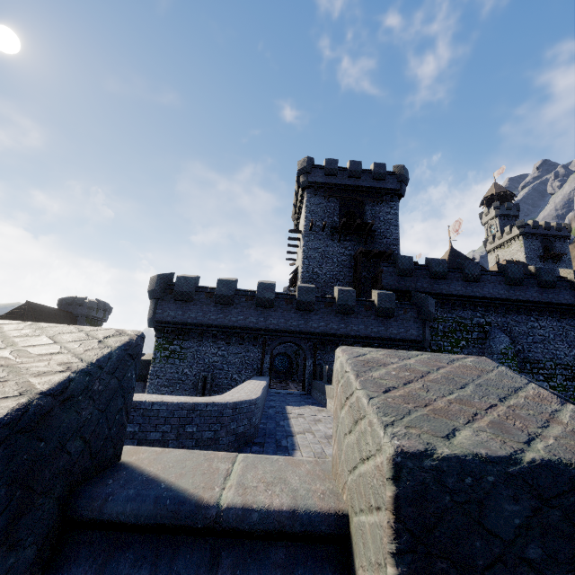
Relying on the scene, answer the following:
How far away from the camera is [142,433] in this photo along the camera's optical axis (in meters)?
5.36

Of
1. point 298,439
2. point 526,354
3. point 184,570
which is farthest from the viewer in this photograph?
point 526,354

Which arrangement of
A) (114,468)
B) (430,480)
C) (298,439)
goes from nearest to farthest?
1. (430,480)
2. (114,468)
3. (298,439)

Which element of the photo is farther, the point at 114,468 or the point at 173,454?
the point at 173,454

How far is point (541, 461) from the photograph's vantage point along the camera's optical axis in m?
1.24

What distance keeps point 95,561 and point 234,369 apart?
781 inches

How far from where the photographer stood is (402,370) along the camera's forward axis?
208cm

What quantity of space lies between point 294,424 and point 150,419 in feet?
17.5

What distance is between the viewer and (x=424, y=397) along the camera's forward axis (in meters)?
1.70

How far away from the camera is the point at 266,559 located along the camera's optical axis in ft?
5.31

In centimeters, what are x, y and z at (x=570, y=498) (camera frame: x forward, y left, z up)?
(119, -117, -87)

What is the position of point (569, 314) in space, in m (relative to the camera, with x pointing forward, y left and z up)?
(25.80, -25.27, -2.46)

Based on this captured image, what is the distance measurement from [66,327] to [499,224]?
291ft

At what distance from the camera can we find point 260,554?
1.63m

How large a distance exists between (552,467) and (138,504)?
2.08m

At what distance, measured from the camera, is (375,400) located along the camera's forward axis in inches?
63.9

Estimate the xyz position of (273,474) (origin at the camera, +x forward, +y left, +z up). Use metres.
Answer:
(2.15, 0.10, -1.40)

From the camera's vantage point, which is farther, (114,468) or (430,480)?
(114,468)

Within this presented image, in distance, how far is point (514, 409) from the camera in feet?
5.42

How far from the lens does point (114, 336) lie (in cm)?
227

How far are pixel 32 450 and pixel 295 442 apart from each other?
270 inches

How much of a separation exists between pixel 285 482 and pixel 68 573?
1.25 m

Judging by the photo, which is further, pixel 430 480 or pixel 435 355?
pixel 435 355
